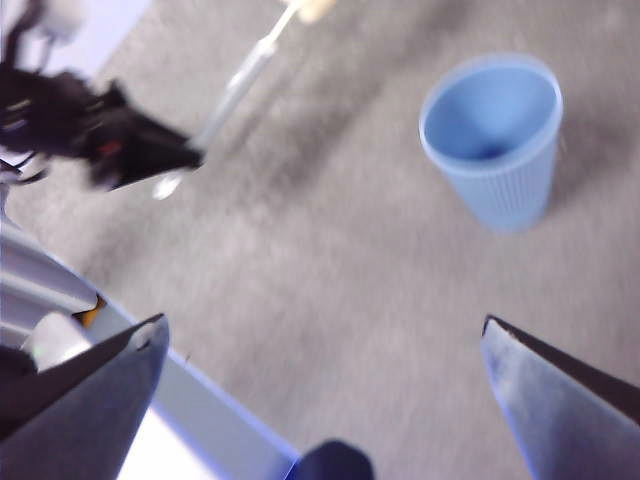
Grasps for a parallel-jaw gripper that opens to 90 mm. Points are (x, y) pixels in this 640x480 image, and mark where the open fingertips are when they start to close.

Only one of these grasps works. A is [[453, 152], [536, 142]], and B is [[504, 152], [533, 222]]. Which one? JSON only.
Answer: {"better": "B", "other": "too_narrow"}

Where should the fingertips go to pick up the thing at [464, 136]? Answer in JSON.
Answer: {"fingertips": [[426, 158], [569, 114]]}

